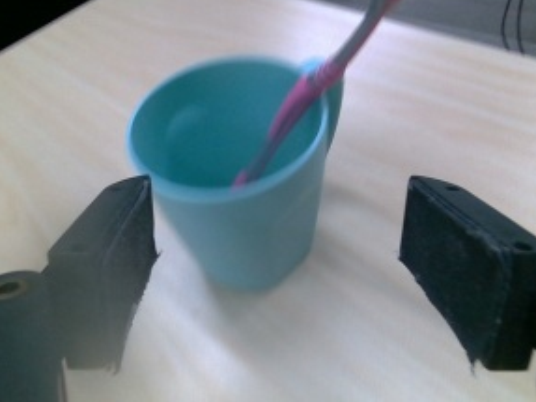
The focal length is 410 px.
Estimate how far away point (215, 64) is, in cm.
20.2
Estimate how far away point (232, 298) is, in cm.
22.5
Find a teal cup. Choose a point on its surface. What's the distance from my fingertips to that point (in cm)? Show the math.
Where the fingertips would meet: at (273, 208), depth ≈ 11.2 cm
Teal cup: at (200, 122), depth ≈ 22.0 cm
Ahead = object depth - fingertip depth = 22.0 - 11.2 = 10.8 cm
Right of the fingertips ≈ -3.1 cm
Down from the fingertips ≈ -3.9 cm
Total distance = √(ahead² + right² + down²) = √(10.8² + (-3.1)² + (-3.9)²) = 11.9 cm
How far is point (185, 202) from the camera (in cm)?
14.6
